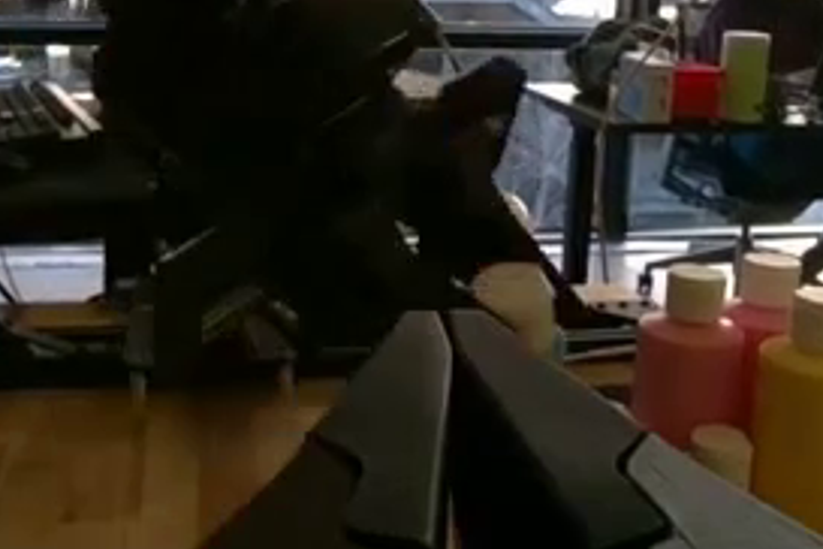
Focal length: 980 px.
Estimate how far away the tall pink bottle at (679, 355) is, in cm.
43.9
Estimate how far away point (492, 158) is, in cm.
36.8
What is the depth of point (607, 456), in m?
0.07
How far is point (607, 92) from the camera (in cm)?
260.7
